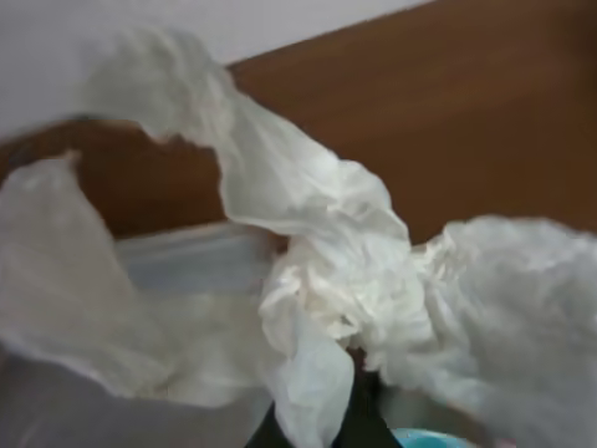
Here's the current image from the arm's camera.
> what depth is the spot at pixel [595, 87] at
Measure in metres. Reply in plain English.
It's about 0.335 m away.
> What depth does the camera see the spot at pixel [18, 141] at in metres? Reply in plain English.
Around 0.524 m.
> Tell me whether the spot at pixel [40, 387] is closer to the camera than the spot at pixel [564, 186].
no
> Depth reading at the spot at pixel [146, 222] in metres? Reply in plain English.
Roughly 0.418 m from the viewpoint.
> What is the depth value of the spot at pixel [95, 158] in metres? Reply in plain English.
Estimated at 0.474 m.
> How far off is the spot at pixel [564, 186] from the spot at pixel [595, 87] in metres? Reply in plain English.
Straight line: 0.104 m.
